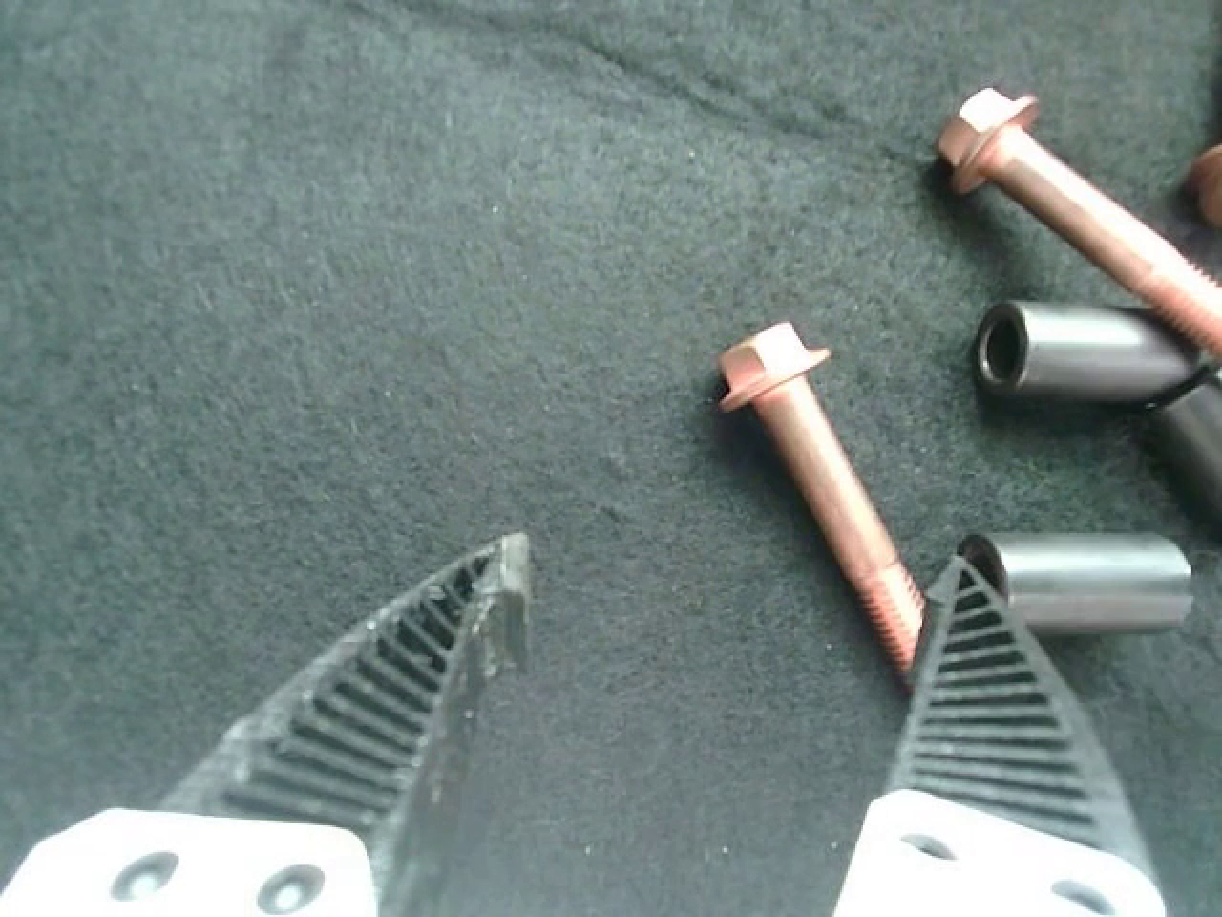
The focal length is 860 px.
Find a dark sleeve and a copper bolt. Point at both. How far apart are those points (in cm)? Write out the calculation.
Dark sleeve: pixel (1089, 579), depth ≈ 14.5 cm
Copper bolt: pixel (820, 488), depth ≈ 15.1 cm
Gap across the image ≈ 4.6 cm
Depth gap = 15.1 − 14.5 = 0.6 cm
Distance = √(gap across the image² + depth gap²) = √(4.6² + 0.6²) = 4.6 cm
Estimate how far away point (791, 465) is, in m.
0.153
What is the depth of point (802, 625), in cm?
15.6
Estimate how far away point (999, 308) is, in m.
0.158
